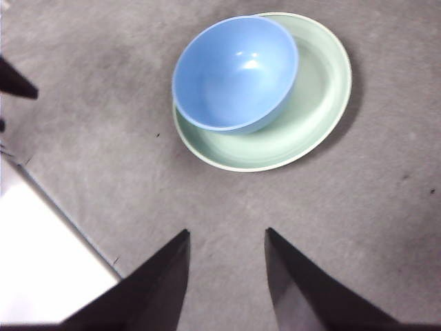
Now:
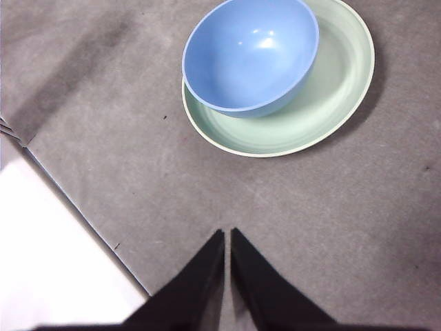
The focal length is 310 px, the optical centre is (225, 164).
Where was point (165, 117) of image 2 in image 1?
[158, 135]
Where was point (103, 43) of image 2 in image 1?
[96, 66]
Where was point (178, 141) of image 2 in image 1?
[172, 158]
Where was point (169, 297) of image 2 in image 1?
on the gripper
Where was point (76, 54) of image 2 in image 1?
[70, 76]
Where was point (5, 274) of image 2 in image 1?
[6, 294]
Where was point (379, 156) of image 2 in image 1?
[360, 166]
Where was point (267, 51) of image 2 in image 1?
[250, 72]
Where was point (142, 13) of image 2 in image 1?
[133, 36]
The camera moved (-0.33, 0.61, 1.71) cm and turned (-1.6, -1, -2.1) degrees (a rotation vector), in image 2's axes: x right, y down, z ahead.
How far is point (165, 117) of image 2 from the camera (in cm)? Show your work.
In image 1: (158, 135)
Lens distortion: small
Without the rotation = (158, 135) rotated by (1.6, 1, 2.1) degrees = (165, 124)
Shift in y = 124 − 117 = 7 px, too small to triangulate
Estimated depth ≈ 37.6 cm
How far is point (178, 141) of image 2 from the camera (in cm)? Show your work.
In image 1: (172, 158)
Lens distortion: small
Without the rotation = (172, 158) rotated by (1.6, 1, 2.1) degrees = (178, 148)
Shift in y = 148 − 141 = 7 px, too small to triangulate
Estimated depth ≈ 35.8 cm
